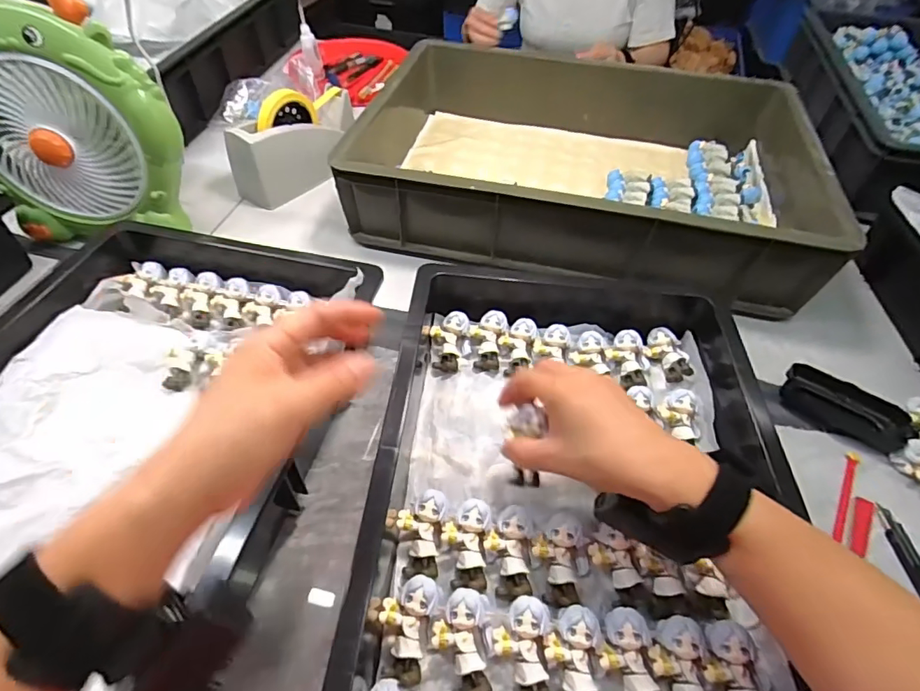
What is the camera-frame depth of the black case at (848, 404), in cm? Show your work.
Edges: (784, 381), (915, 436)
Real span parallel to the image plane ≈ 15.1 cm
Span in pixels = sqrt((915 - 784)^2 + (436 - 381)^2) = 142 px
Focal length ≈ 490 px
Distance from the camera = focal length * real span / span in pixels = 490 * 15.1 / 142 = 52.1 cm
